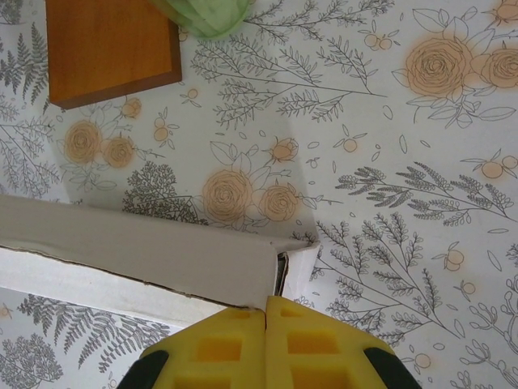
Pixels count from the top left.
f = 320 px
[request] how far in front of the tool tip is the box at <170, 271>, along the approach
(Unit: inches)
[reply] 0.2in
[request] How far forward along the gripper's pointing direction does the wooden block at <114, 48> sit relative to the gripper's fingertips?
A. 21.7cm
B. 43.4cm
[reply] A. 21.7cm
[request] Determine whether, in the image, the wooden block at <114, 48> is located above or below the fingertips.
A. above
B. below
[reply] A. above
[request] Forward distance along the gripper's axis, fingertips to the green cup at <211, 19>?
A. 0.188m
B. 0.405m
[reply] A. 0.188m
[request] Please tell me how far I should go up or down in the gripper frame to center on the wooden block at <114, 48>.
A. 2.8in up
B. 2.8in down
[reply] A. 2.8in up
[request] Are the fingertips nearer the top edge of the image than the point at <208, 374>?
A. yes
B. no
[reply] A. yes
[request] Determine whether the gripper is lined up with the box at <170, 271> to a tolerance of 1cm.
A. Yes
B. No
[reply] B. No
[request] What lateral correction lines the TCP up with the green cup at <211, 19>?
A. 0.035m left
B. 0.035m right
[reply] A. 0.035m left
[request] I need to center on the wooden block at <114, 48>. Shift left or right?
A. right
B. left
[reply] B. left
